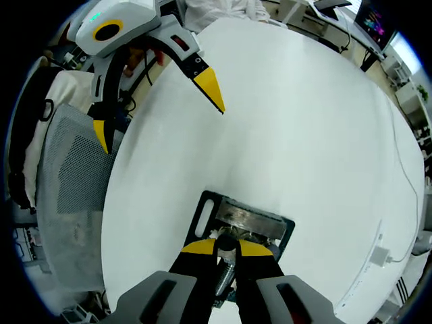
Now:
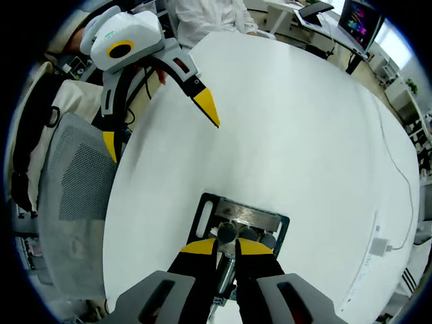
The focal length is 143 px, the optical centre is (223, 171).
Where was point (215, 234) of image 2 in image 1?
[215, 238]
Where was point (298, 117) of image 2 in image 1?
[311, 112]
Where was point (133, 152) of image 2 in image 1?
[131, 142]
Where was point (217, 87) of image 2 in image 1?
[224, 74]
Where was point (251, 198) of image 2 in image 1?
[255, 198]
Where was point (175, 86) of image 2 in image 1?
[175, 69]
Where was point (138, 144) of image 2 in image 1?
[136, 132]
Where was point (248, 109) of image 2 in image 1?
[257, 99]
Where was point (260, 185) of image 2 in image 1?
[266, 185]
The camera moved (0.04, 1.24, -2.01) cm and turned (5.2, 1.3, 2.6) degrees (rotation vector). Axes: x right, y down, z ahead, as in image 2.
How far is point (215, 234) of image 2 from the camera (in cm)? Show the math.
Same point in image 1: (215, 238)
Lens distortion: too large to triangulate
Depth by eye ~ 15.3 cm
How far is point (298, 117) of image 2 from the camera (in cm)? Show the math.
Same point in image 1: (311, 112)
Lens distortion: too large to triangulate
Depth by eye ~ 22.8 cm
